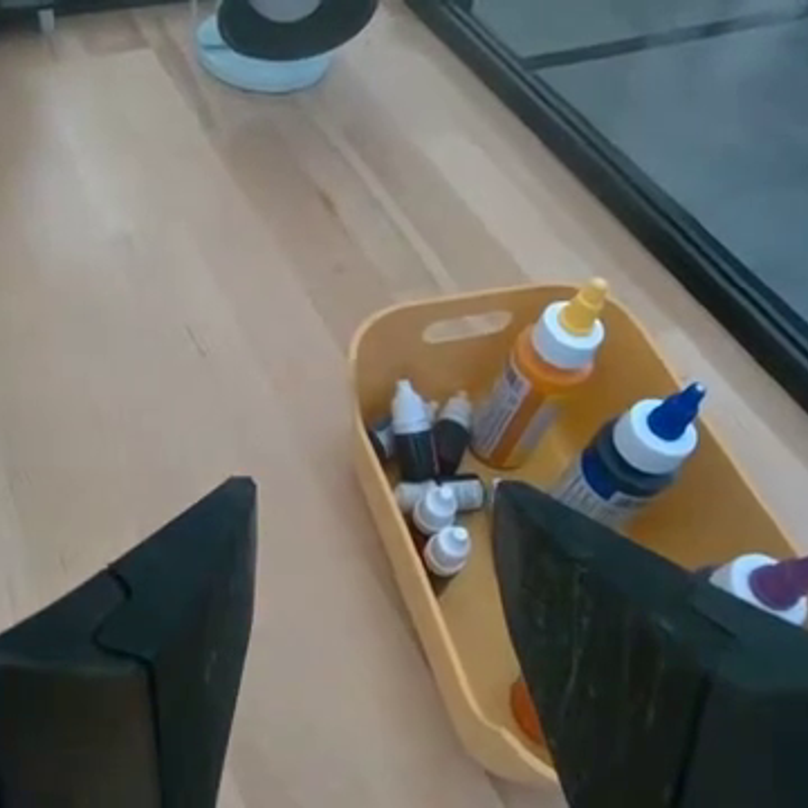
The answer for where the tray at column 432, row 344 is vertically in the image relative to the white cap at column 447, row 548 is up.
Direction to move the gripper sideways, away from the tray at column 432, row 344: left.
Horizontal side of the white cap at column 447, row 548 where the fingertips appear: left
